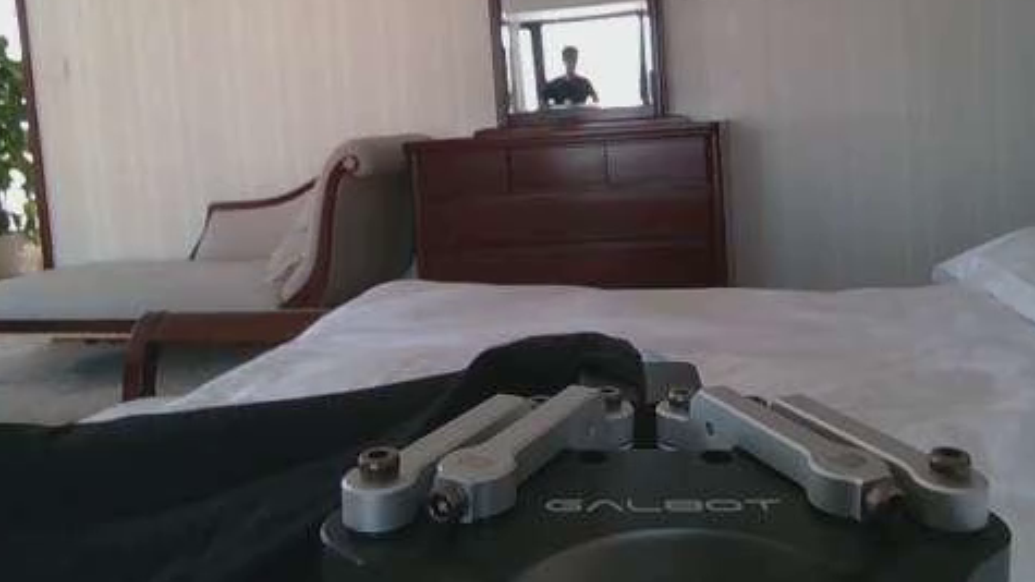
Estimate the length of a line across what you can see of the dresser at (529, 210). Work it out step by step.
Actual span ≈ 113.2 cm
Edge pixels: (416, 216), (723, 200)
Span in pixels = √((723 − 416)² + (216 − 200)²) = 307 px
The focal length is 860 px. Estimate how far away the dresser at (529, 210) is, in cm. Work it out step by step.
Depth = focal length × actual span ÷ span in pixels = 860 × 113.2 ÷ 307 = 317.1 cm
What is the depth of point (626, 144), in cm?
300.8
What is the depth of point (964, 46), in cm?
319.9
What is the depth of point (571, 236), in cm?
306.9
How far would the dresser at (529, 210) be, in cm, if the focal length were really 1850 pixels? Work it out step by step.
Depth = focal length × actual span ÷ span in pixels = 1850 × 113.2 ÷ 307 = 682.1 cm
